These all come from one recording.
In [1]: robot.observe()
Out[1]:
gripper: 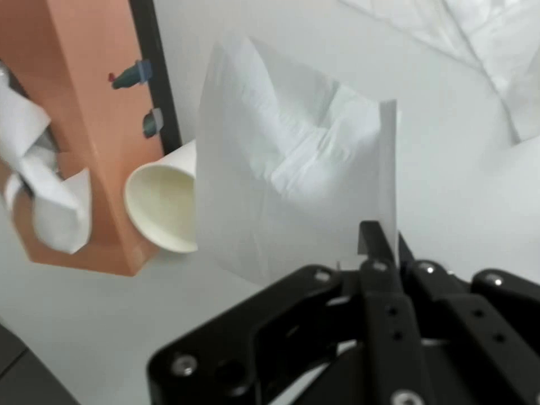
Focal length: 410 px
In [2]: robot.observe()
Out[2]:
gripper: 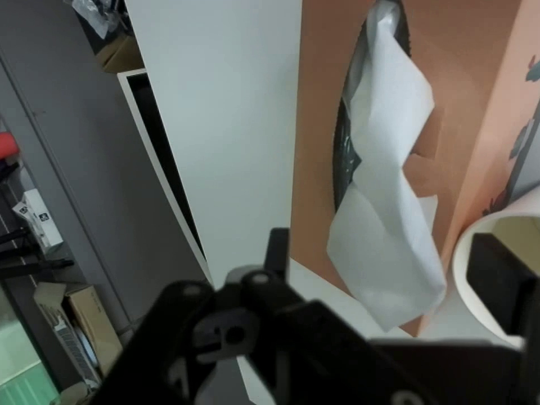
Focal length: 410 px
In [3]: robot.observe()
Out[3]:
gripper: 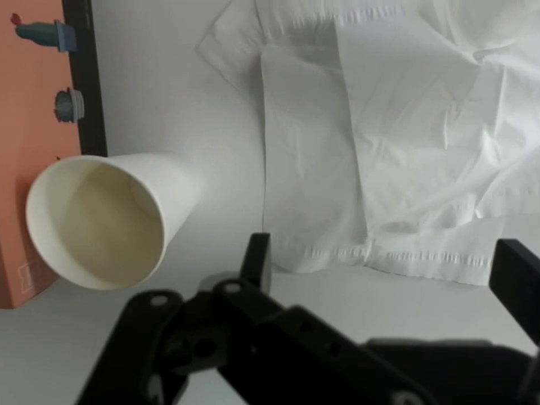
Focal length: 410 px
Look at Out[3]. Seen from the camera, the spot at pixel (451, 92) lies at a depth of 29.6cm.
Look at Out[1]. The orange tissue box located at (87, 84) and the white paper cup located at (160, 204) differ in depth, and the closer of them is the orange tissue box.
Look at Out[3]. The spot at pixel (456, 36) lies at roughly 28.8cm from the camera.
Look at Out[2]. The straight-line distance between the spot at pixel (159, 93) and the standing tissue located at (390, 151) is 51.1cm.
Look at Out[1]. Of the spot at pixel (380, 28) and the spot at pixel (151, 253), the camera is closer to the spot at pixel (380, 28).
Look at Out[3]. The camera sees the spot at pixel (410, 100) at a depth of 30.2cm.
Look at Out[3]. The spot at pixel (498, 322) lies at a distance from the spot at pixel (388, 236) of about 12.6cm.
